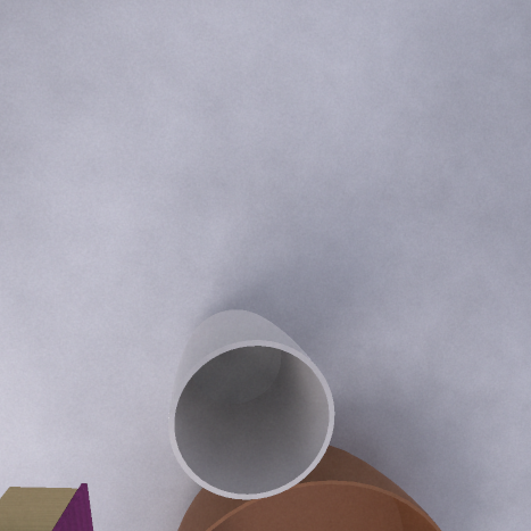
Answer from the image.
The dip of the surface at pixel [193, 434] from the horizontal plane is 88°.
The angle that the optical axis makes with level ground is 81°.
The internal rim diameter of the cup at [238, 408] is 1.7 in.
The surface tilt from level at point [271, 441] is 87°.
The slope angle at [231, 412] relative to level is 84°.
